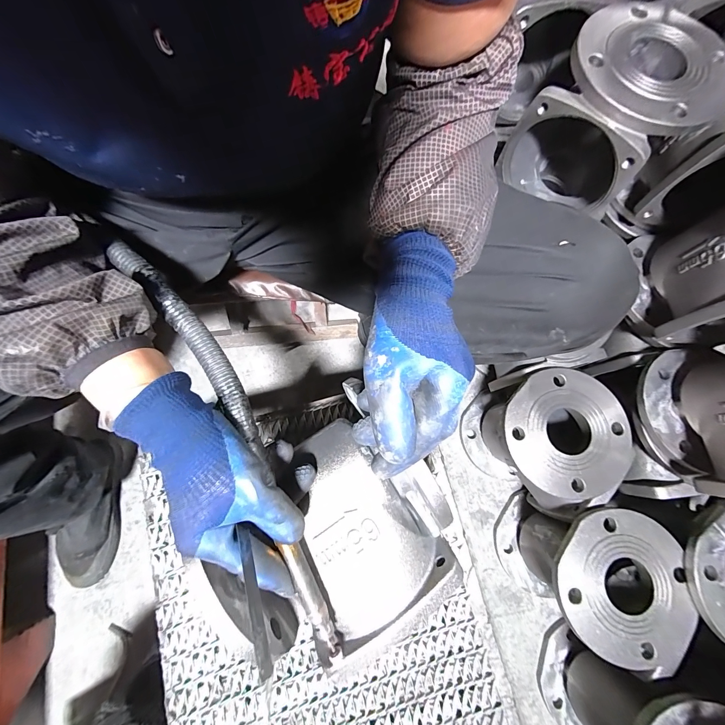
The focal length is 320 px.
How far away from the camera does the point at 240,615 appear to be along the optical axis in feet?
0.803

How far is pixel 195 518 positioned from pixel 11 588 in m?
0.566

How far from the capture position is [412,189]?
23.2 cm

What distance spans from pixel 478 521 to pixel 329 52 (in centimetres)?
68.2

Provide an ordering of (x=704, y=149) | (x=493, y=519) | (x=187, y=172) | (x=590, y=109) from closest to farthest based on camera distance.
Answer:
(x=187, y=172)
(x=590, y=109)
(x=704, y=149)
(x=493, y=519)

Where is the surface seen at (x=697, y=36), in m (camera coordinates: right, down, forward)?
(0.373, -0.363, 0.356)

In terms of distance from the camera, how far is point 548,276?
249mm

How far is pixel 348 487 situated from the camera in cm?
28.4

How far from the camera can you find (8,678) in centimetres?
45.7

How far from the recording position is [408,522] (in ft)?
0.975

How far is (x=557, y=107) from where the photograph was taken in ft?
1.189

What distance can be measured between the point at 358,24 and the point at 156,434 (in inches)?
9.93

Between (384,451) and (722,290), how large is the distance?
1.460ft

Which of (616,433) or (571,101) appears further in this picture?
(616,433)

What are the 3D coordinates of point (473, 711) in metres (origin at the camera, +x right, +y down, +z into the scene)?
(0.129, 0.406, 0.372)

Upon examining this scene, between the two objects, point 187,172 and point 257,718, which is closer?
point 187,172

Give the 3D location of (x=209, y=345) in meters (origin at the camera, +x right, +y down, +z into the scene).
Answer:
(-0.124, -0.013, 0.261)

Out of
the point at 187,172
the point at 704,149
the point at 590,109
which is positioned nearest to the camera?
the point at 187,172

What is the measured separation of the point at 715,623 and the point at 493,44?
2.168ft

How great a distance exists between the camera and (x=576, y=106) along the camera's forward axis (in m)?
0.354

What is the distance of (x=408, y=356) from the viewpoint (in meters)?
0.198

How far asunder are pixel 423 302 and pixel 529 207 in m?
0.151

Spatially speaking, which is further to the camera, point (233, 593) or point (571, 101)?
point (571, 101)
